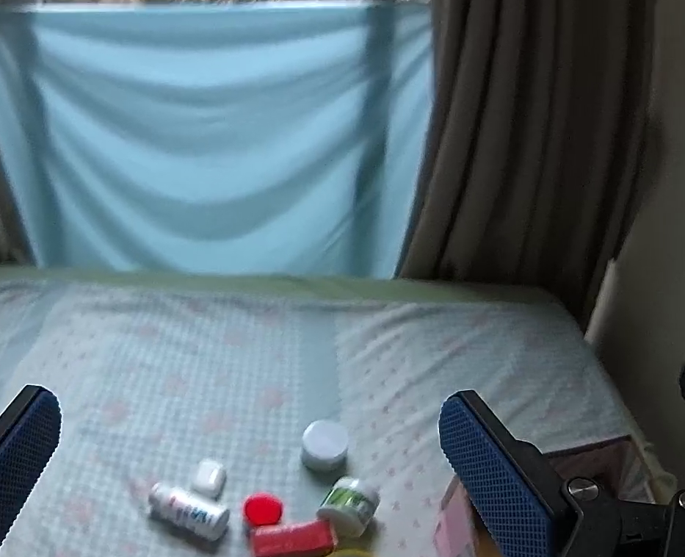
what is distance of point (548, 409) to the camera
The depth is 75.4 centimetres.
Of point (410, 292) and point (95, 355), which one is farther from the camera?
Point (410, 292).
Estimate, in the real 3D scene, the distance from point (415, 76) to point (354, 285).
The distance is about 53.9 centimetres.
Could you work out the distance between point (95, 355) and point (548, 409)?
~84.9 centimetres
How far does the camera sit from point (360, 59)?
Close to 101.0 centimetres.
